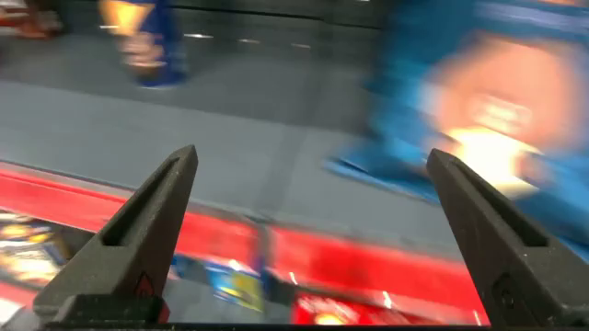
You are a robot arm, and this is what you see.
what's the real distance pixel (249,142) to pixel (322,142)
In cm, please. 8cm
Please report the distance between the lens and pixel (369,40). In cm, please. 44cm
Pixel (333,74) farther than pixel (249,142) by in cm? 11cm
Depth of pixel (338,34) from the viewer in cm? 44cm
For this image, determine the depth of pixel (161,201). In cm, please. 9cm
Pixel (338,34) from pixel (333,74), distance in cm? 7cm
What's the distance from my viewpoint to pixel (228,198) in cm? 26cm
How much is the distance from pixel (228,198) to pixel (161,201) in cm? 17cm
